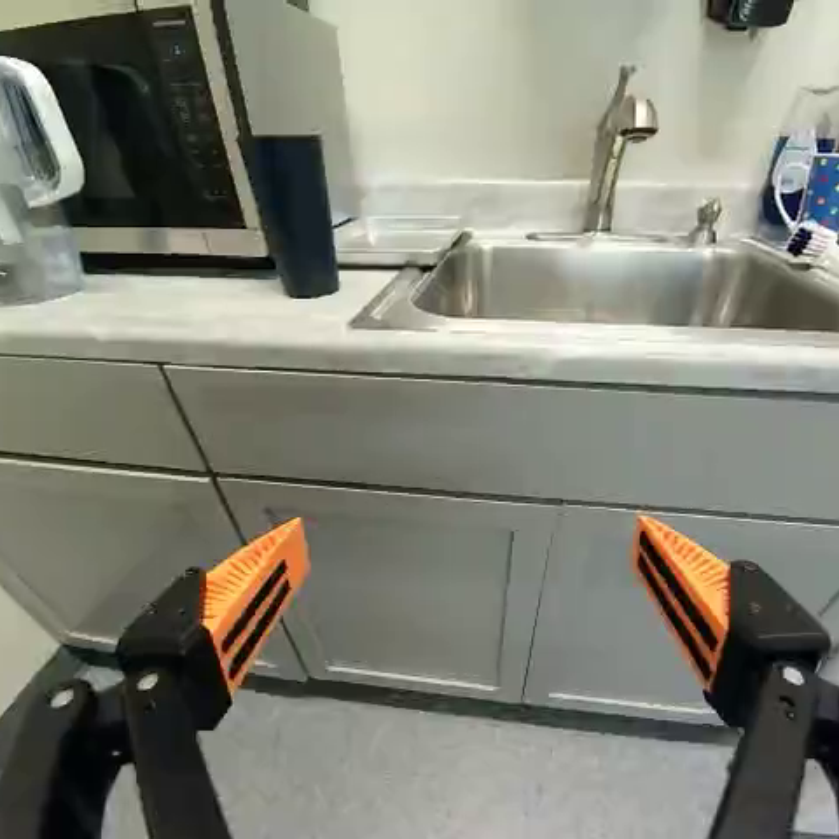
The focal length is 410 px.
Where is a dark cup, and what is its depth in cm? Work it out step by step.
Pixel: (289, 173)
Edge pixels: (262, 220), (329, 211)
Size in pixels = sqrt((329 - 262)^2 + (220 - 211)^2) = 68 px
Real size: about 7.3 cm
Depth = focal length * real size / size in pixels = 410 * 7.3 / 68 = 44.0 cm
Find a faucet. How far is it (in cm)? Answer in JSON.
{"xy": [628, 123], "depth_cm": 50.1}
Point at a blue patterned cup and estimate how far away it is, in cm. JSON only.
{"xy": [838, 179], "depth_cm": 59.9}
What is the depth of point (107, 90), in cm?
45.2
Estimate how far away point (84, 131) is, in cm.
47.8
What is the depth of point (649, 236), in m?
0.735
